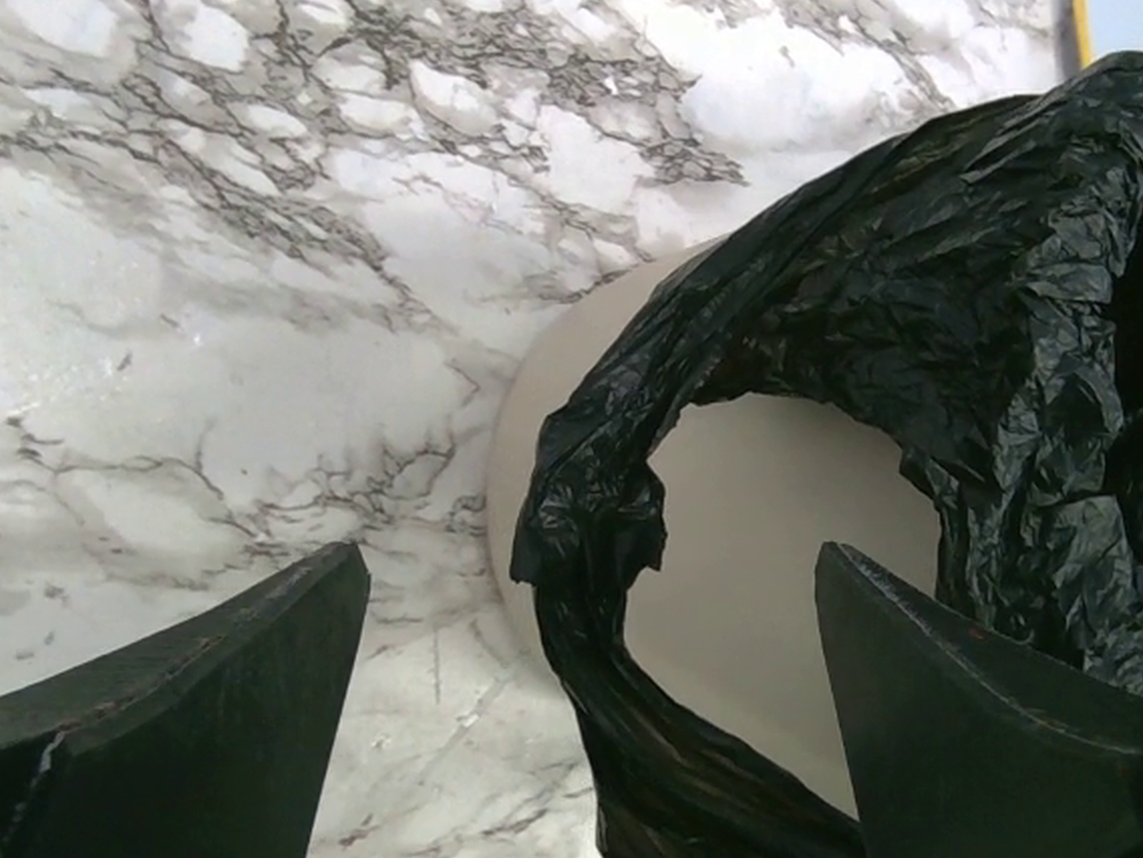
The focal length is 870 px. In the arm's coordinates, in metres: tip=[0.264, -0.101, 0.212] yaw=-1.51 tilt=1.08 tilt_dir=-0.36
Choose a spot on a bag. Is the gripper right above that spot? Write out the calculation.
Bag: pixel (1063, 289)
Spot straight below the gripper: (568, 559)
Gap right in the image ≈ 0.062 m
Gap up in the image ≈ 0.045 m
Image right, in the arm's axes = (cos(yaw), sin(yaw)) = (cos(-1.51), sin(-1.51)) = (0.061, -0.998)
Image up, in the arm's axes = (-sin(yaw), cos(yaw)) = (0.998, 0.061)
Move = gap right · image right + gap up · image up = 0.062 · (0.061, -0.998) + 0.045 · (0.998, 0.061) = (0.049, -0.059) m
Target = tip + move = (0.264, -0.101) + (0.049, -0.059) = (0.313, -0.160) m
Distance to move = √(0.049² + (-0.059)²) = 0.077 m
Lined up (within 0.02 m)? 0.077 ≥ 0.02, so no
